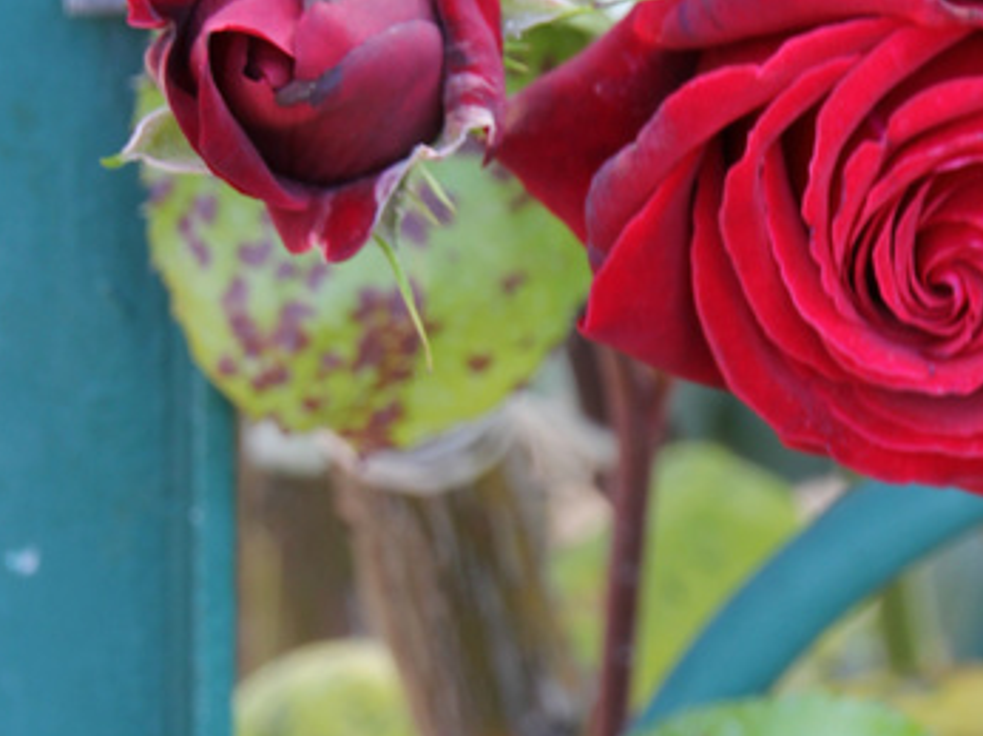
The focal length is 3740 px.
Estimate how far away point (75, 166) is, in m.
0.417
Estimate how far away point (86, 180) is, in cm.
41.8
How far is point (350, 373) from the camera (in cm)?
40.9
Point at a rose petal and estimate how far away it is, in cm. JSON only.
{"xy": [342, 103], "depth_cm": 34.5}
